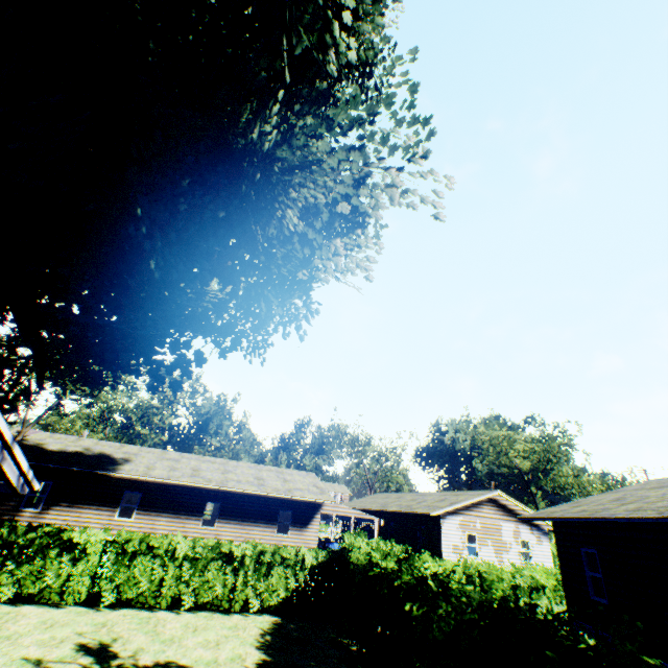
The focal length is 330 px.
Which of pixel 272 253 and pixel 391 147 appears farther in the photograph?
pixel 391 147

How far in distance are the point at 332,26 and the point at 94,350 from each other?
14.2 m

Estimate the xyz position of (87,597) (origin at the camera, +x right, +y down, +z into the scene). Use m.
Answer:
(-9.15, 9.77, 12.38)

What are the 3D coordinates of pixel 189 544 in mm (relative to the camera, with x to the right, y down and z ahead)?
(-5650, 8220, 13055)

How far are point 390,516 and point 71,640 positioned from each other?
2694cm

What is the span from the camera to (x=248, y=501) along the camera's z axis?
2330 cm

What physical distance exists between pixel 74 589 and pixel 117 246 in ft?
38.0

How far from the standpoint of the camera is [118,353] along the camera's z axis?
1420 centimetres

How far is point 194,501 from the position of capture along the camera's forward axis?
2222 centimetres

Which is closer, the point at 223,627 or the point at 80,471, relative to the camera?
the point at 223,627

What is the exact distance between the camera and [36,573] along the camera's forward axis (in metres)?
11.0

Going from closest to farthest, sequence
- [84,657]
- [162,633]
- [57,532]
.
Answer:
[84,657]
[162,633]
[57,532]

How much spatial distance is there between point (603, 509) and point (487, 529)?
17486mm

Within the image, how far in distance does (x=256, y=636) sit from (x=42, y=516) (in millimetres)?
16932

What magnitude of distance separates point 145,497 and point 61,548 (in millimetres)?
10570

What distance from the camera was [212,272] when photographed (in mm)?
13547

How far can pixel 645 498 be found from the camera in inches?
437

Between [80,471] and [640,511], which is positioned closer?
[640,511]

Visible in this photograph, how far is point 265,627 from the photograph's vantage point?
11.5 metres

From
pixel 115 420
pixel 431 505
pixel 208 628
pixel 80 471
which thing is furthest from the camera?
pixel 115 420

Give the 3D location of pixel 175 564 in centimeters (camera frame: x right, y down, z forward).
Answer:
(-590, 859, 1247)

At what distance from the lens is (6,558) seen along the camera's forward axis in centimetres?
1100

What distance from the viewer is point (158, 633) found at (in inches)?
395
